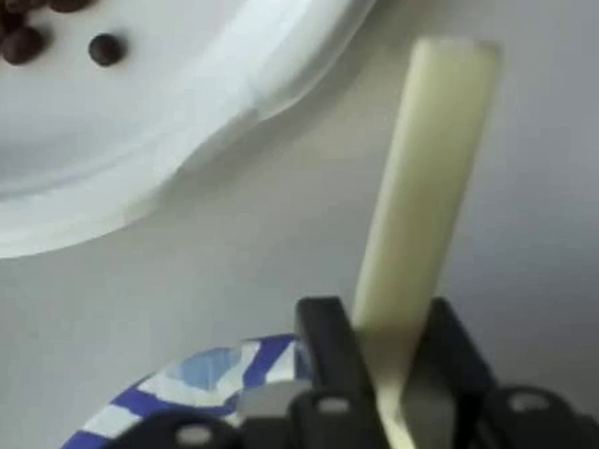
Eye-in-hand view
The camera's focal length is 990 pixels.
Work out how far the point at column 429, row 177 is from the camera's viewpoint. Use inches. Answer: 5.7 inches
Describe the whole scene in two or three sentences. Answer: A black gripper holds a pale cream, flat stick-like object that points up toward the top of the photo. At the upper left is part of a white plate-like dish with a few small, round, dark brown pieces on it. A rounded item with a blue and white pattern is partly hidden behind the gripper at the bottom.
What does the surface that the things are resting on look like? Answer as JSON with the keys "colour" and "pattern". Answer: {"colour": "light grey", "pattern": "plain"}
